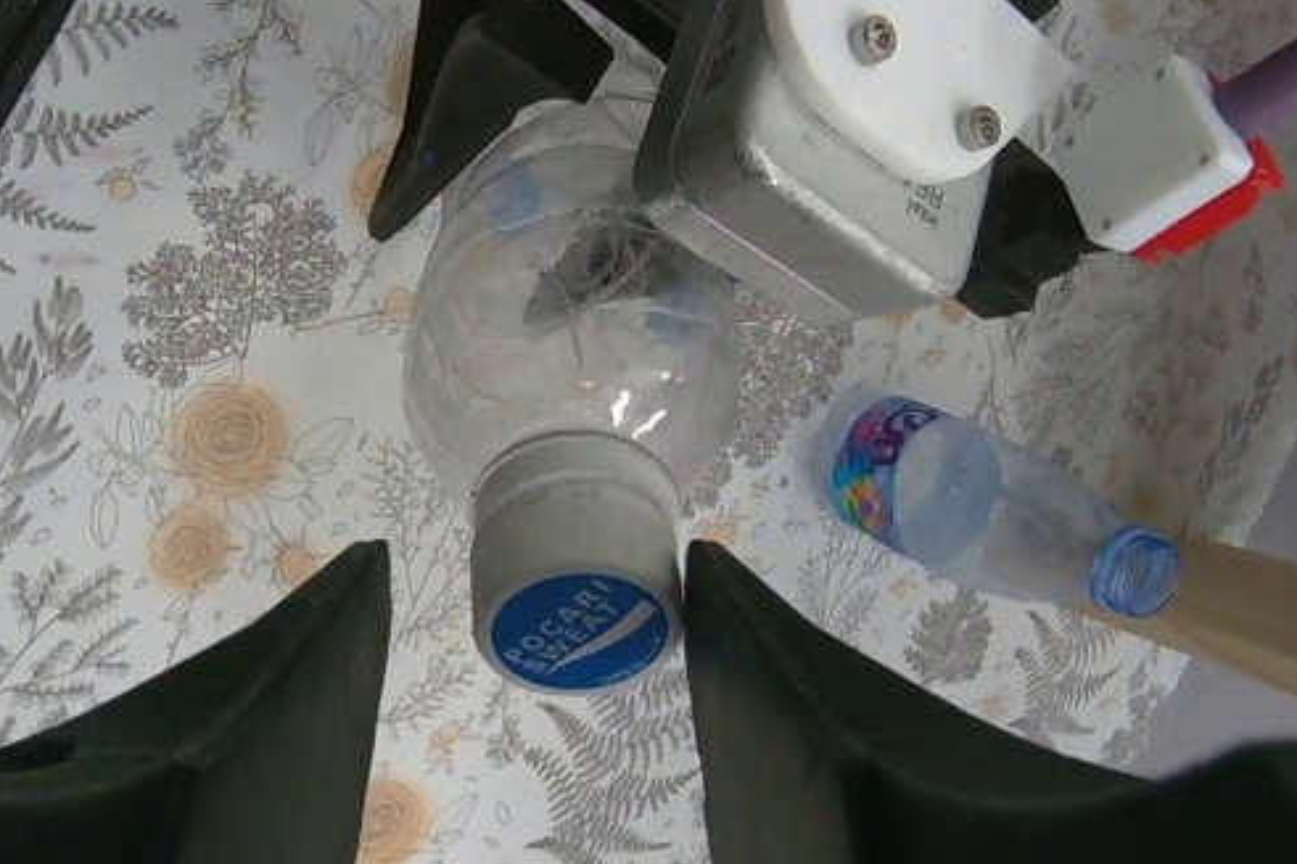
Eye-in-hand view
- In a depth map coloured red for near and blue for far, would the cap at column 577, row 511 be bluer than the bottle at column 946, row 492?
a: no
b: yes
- a
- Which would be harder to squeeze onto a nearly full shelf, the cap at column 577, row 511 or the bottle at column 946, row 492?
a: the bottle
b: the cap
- a
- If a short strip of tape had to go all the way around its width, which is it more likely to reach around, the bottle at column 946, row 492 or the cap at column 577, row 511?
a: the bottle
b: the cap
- b
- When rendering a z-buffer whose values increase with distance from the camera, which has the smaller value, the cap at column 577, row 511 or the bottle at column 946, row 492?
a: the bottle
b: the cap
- b
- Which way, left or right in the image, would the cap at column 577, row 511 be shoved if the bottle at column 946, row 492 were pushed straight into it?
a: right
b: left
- b
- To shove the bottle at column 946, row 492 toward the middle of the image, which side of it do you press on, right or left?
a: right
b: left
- a
